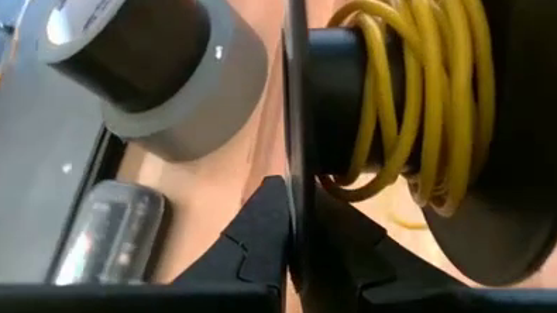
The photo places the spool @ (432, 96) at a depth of 3.8 inches.
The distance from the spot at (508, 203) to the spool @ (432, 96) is 1.1 inches.
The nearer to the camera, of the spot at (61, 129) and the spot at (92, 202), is the spot at (92, 202).
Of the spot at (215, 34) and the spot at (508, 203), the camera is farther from the spot at (215, 34).
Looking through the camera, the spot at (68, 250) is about 13.2 inches away.
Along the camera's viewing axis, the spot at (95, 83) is 11.9 inches out.
